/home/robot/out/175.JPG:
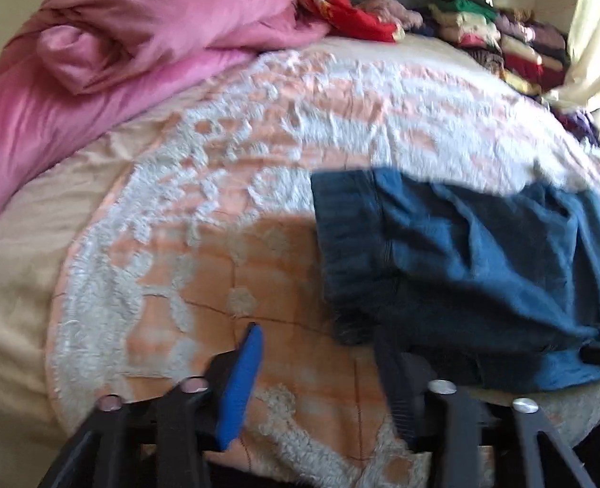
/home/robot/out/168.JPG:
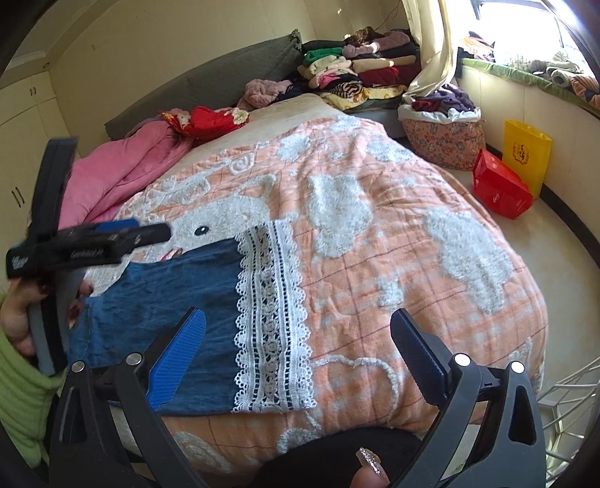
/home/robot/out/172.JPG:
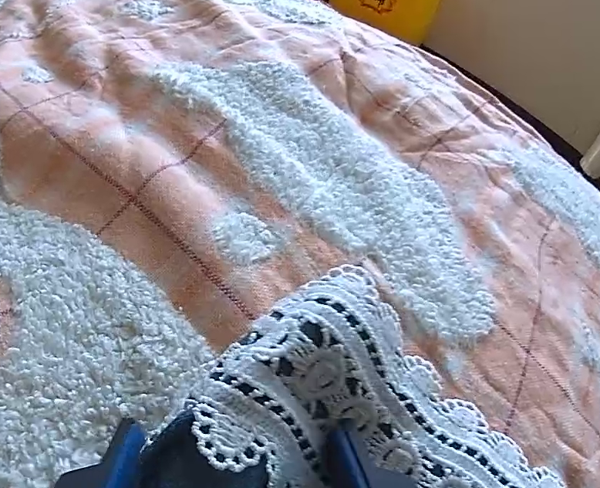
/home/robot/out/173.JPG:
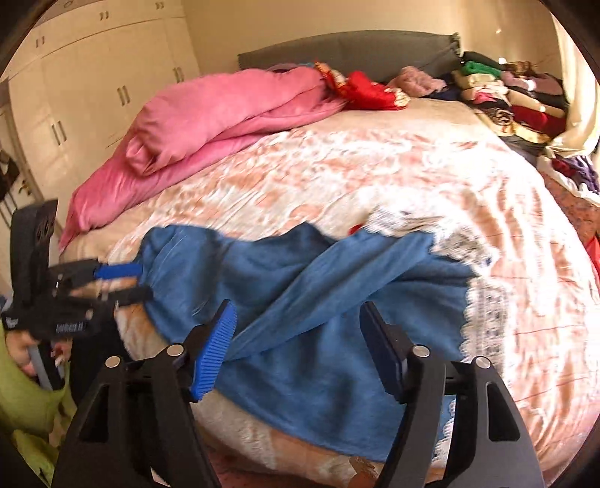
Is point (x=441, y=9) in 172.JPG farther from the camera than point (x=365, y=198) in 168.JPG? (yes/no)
yes
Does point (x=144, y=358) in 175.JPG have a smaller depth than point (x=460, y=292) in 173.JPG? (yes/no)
yes
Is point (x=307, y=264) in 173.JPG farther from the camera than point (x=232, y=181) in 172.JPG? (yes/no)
yes
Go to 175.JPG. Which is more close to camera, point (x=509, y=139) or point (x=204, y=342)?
point (x=204, y=342)
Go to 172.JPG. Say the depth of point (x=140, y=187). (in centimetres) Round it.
16
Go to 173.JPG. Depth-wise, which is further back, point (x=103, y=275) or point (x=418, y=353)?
point (x=103, y=275)
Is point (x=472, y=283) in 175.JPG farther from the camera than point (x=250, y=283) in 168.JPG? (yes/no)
no
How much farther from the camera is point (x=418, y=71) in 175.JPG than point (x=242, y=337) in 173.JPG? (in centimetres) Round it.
34
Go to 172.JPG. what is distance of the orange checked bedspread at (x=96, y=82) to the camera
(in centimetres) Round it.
20
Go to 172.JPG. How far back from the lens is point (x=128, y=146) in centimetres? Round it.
17
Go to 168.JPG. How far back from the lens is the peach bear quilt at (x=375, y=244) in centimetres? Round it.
25
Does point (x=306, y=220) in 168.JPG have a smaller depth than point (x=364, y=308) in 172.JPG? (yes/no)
no
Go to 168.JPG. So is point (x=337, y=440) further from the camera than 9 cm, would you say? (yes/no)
yes
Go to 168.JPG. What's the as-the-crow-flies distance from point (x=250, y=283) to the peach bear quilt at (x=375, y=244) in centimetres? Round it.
14
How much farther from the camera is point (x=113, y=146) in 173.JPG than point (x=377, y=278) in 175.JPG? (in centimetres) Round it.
142
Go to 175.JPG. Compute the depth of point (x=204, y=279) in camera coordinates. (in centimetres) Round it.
19
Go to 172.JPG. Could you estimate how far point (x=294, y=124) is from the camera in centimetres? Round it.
21
